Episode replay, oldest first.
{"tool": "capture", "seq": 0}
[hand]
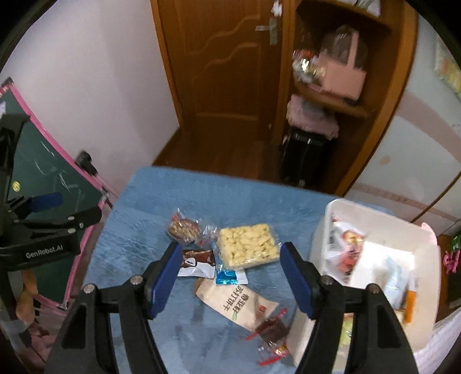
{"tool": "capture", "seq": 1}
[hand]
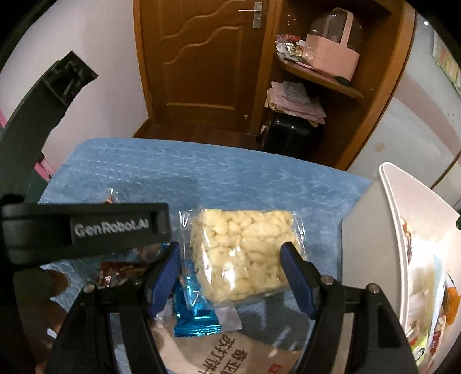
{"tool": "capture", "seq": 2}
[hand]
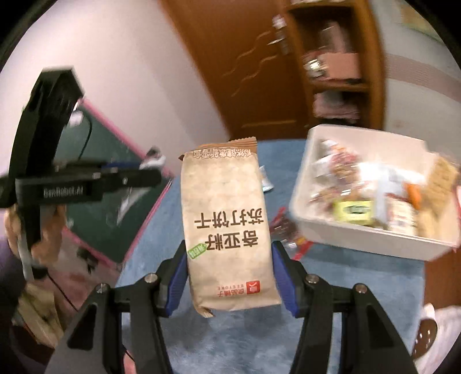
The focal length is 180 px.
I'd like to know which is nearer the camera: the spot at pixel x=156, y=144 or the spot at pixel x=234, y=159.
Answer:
The spot at pixel x=234, y=159.
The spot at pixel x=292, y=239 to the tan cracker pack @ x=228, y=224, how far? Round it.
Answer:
About 22 cm.
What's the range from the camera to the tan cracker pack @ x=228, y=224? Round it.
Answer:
About 12 cm.
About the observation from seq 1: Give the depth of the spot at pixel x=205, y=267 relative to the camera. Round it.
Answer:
About 10 cm.
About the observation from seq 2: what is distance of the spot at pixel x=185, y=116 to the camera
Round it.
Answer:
About 125 cm.
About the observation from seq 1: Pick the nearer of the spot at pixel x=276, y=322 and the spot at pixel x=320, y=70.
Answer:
The spot at pixel x=276, y=322.
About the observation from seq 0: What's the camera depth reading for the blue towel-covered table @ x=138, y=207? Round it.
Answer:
About 34 cm.
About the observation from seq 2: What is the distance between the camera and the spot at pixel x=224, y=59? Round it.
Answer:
About 113 cm.
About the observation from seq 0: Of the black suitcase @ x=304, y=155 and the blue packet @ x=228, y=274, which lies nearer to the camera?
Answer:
The blue packet.
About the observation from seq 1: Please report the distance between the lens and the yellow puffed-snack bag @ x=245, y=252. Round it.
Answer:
About 11 cm.
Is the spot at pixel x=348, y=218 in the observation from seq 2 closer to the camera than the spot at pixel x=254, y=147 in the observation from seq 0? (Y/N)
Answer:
Y.
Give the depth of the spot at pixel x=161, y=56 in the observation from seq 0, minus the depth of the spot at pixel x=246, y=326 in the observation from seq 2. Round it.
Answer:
69 cm.
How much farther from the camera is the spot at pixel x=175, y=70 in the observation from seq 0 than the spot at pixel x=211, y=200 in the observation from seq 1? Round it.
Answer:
86 cm.
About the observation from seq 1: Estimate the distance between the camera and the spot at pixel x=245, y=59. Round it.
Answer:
About 83 cm.
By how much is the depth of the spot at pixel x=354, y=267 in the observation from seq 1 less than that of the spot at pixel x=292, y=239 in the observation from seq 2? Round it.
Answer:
17 cm.
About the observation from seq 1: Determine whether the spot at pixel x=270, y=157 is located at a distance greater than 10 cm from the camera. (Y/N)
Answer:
Y.
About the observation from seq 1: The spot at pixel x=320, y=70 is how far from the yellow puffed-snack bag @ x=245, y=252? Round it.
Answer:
About 70 cm.
